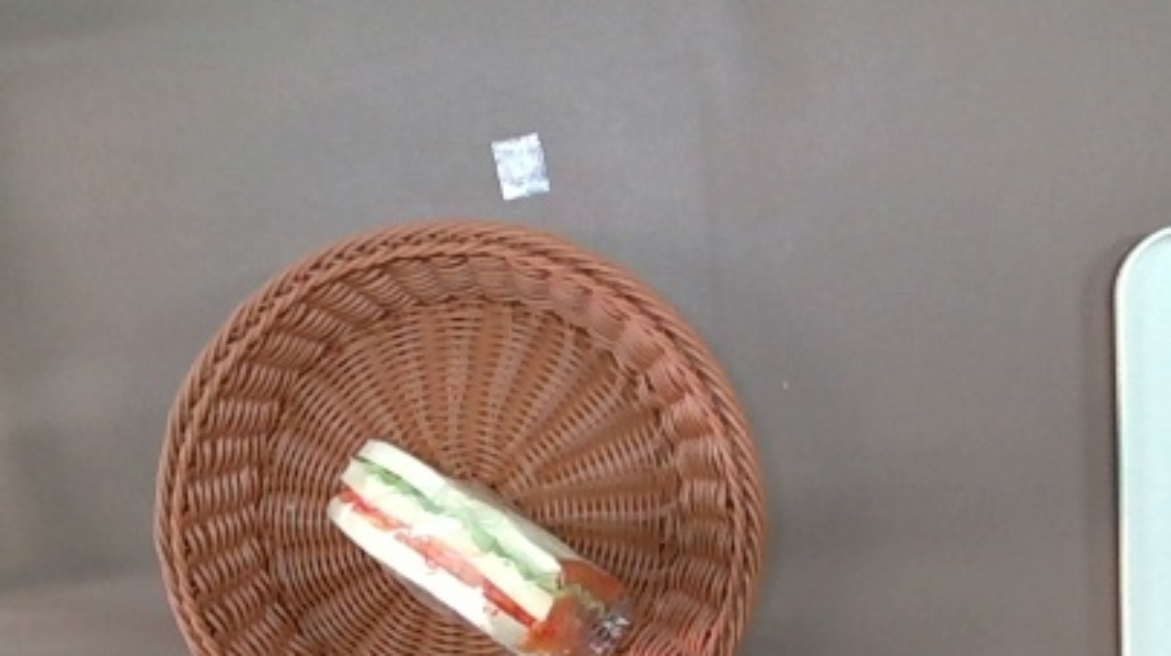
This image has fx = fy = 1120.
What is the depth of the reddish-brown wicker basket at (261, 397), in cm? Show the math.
Real size ≈ 29.6 cm
Opposite edges: (154, 518), (764, 518)
Size in pixels = 764 − 154 = 610 px
Distance = focal length × real size ÷ size in pixels = 1120 × 29.6 ÷ 610 = 54.3 cm
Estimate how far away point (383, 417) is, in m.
0.582
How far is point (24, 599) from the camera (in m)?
0.607
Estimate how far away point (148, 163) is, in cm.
57.2
